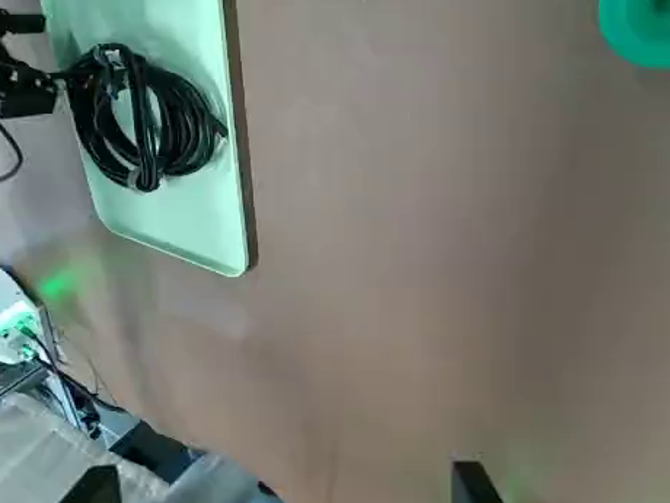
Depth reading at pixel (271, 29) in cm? 50.3
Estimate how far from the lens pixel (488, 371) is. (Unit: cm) 55.4
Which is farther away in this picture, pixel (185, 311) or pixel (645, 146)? pixel (185, 311)
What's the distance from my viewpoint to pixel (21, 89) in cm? 55.3
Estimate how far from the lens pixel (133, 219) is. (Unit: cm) 75.3
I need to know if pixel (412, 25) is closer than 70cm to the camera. yes
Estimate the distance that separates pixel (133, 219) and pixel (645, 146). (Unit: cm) 60.6
